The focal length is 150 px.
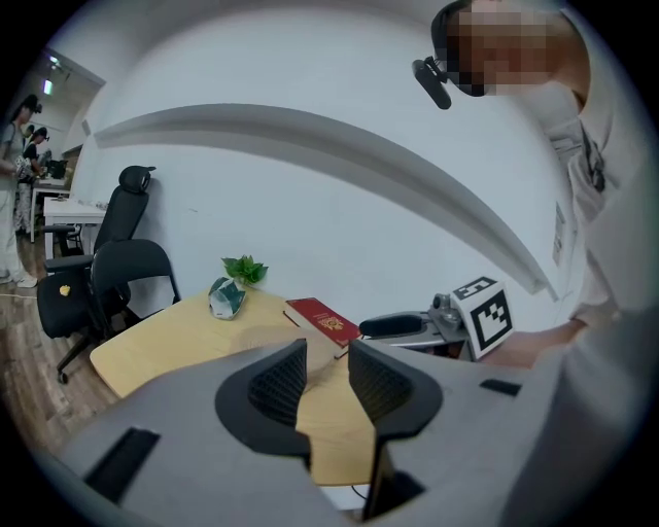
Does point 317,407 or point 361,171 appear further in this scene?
point 361,171

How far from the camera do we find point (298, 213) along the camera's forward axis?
0.649 m

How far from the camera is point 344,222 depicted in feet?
2.162

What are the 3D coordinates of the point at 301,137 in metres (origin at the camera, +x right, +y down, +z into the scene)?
(-0.132, -0.583, 0.593)

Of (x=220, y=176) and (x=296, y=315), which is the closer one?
(x=296, y=315)

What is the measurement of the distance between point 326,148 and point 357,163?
0.506ft

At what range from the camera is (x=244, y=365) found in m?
0.065

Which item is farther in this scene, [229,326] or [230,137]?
[230,137]

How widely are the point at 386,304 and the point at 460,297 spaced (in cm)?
59.8

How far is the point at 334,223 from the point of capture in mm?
659

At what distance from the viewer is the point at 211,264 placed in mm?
671

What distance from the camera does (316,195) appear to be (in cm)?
63.8

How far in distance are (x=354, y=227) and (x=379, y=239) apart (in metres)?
0.123

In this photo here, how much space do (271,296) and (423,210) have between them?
0.821 meters

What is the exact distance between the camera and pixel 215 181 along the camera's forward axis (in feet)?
2.002

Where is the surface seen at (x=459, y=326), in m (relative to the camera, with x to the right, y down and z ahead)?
(0.148, 0.072, 0.140)

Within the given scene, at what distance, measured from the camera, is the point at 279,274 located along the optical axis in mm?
688

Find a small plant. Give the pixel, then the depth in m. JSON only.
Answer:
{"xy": [245, 270], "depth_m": 0.635}
